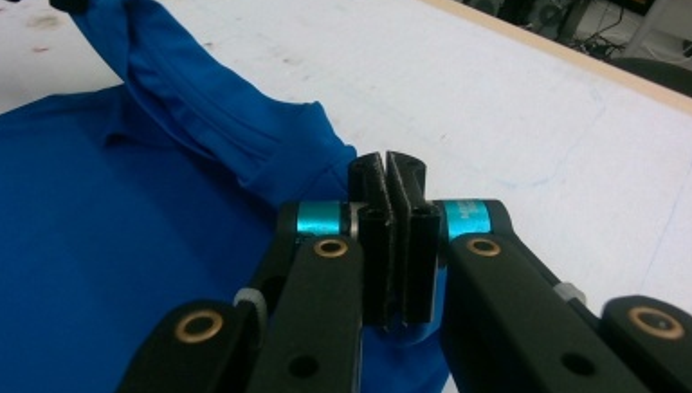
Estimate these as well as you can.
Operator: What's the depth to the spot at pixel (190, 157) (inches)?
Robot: ~9.9 in.
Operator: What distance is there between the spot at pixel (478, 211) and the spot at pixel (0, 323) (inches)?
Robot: ~8.3 in.
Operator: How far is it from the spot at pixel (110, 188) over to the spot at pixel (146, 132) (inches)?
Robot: ~1.9 in.
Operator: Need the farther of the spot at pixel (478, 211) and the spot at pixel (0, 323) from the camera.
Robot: The spot at pixel (0, 323).
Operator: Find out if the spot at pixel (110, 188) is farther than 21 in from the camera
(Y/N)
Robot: N.
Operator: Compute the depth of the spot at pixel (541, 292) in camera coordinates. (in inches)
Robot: ~2.4 in.
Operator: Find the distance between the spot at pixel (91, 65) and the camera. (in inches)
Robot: ~12.5 in.
